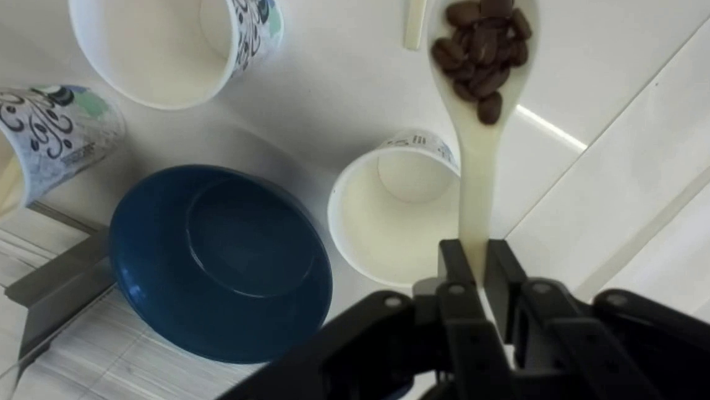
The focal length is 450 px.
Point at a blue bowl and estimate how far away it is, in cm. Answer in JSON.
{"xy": [222, 267], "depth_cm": 41.4}
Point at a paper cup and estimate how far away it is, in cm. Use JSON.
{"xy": [395, 193], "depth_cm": 36.6}
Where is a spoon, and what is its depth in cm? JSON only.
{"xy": [472, 216], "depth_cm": 17.2}
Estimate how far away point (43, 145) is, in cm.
28.5
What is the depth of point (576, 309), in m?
0.118
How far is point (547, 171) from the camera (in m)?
0.355
